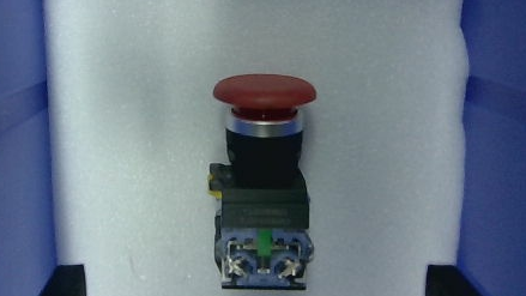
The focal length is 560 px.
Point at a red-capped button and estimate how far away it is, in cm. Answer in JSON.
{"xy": [260, 97], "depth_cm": 19.5}
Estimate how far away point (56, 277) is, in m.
0.136
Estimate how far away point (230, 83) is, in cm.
20.7
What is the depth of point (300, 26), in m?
0.226
